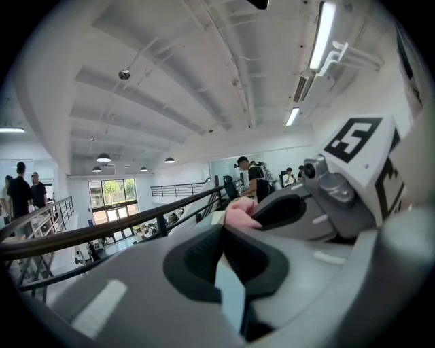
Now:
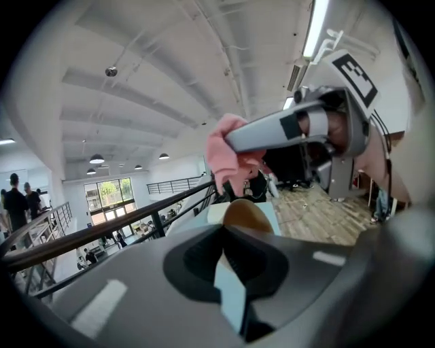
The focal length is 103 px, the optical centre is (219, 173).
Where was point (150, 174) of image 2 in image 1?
[155, 177]
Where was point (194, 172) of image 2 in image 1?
[198, 178]
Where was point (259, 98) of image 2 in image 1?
[265, 108]
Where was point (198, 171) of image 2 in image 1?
[203, 177]
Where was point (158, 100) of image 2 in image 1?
[167, 105]
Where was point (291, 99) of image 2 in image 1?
[297, 110]
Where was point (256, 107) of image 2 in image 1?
[262, 117]
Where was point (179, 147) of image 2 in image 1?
[185, 153]
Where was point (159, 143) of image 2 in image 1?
[166, 147]
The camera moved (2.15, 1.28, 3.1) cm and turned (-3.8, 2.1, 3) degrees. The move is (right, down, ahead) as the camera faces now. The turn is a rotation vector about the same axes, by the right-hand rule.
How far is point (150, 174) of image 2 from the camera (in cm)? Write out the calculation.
Match in image 1: (155, 177)
Lens distortion: too large to triangulate
Depth by eye ≈ 650.9 cm
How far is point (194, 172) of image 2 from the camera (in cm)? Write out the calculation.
Match in image 1: (198, 178)
Lens distortion: small
Corrected for the turn = (198, 178) rotated by (3.8, -2.1, -3) degrees = (194, 172)
Parallax in x = 194 - 194 = 0 px, too small to triangulate
Depth by eye ≈ 573.8 cm
